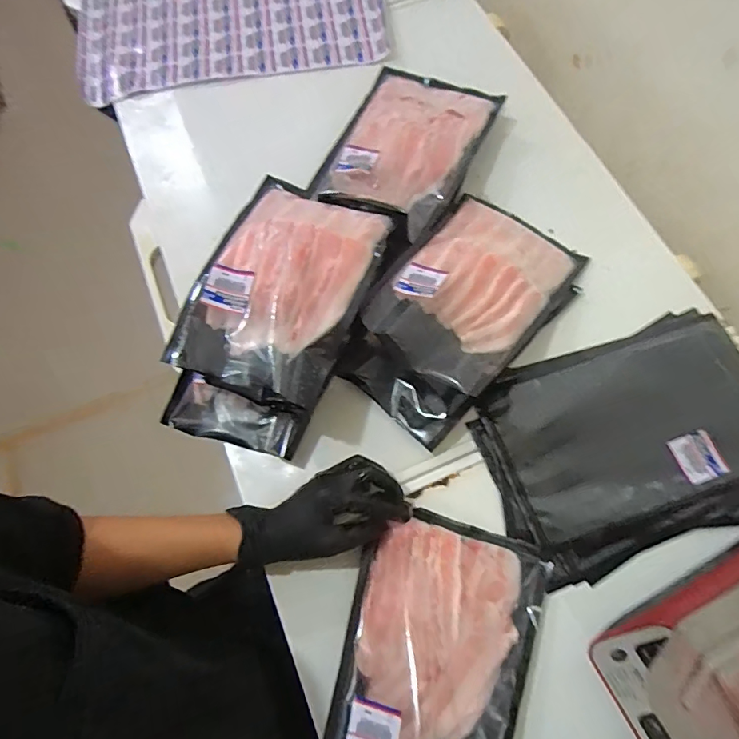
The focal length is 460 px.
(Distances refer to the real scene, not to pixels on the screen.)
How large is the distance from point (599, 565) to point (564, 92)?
77.9 cm

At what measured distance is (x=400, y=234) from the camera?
0.57 metres

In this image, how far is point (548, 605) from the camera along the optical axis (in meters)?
0.49

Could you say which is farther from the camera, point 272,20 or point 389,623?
point 272,20

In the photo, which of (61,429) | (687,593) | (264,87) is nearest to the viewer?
(687,593)

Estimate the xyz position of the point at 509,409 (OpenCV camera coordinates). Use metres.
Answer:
(0.170, 0.048, 0.559)

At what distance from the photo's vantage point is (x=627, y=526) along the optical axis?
50.4cm

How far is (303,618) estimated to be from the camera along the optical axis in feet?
1.57

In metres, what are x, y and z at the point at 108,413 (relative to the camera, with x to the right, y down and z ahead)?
(-0.914, 0.153, 1.612)

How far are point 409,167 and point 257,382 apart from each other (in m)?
0.37

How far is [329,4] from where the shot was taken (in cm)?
82.3

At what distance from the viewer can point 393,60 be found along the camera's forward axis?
2.480ft

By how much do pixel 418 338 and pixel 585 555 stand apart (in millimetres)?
298

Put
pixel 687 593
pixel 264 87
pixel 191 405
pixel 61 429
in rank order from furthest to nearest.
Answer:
pixel 61 429 → pixel 264 87 → pixel 191 405 → pixel 687 593

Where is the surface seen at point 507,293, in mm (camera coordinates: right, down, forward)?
(166, -92, 553)

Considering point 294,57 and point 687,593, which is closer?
point 687,593

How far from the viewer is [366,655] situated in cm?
46.3

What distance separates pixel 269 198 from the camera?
22.97 inches

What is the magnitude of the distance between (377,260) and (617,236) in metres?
0.37

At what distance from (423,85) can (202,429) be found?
1.922 feet

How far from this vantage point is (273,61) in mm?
778

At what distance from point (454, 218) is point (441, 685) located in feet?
1.76

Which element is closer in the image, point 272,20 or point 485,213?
point 485,213
